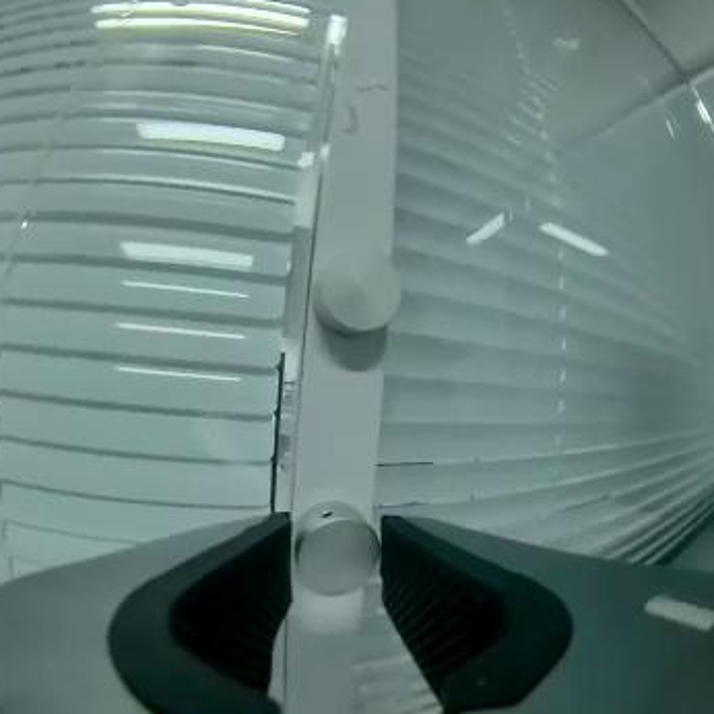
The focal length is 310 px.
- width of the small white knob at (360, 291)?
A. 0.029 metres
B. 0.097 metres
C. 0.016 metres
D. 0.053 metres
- A
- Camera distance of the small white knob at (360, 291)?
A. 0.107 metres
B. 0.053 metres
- A
